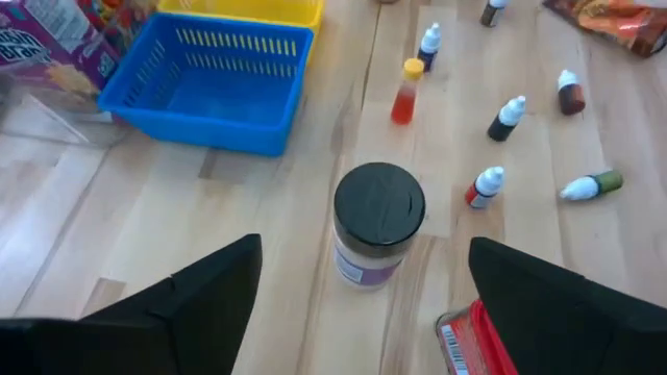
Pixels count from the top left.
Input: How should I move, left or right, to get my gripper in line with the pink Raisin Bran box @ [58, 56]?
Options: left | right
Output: left
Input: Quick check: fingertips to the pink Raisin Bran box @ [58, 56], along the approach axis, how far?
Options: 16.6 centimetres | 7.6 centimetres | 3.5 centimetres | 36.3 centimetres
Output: 16.6 centimetres
